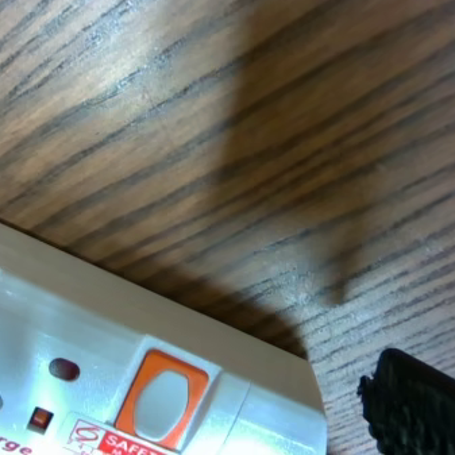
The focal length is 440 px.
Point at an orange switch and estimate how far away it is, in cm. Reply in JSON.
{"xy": [169, 386], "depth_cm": 9.8}
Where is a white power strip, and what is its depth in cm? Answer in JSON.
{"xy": [96, 371], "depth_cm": 9.7}
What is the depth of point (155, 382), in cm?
9.8
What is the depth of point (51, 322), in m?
0.09
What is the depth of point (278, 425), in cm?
10.2
